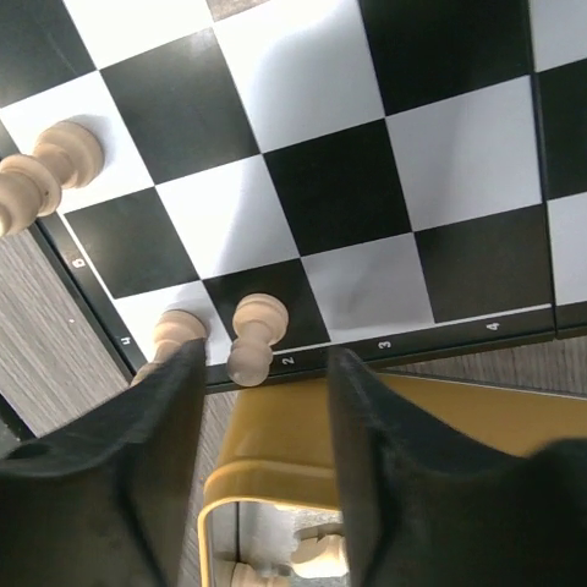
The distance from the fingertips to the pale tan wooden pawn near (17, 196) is 7.4 centimetres.
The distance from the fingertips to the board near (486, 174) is 7.5 centimetres.
